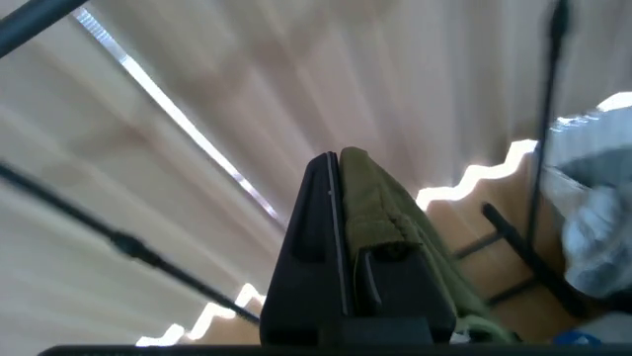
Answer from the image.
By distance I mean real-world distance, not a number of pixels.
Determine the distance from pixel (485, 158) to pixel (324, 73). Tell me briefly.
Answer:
Somewhere around 68.5 centimetres.
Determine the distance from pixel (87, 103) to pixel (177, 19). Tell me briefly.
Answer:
Somewhere around 25.1 centimetres.
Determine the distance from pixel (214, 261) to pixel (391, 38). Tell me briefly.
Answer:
Somewhere around 80.3 centimetres.
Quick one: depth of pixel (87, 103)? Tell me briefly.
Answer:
It's 63.0 centimetres away.
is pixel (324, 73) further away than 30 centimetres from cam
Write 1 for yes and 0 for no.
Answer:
1
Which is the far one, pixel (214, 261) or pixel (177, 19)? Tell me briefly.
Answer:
Pixel (214, 261) is further away.
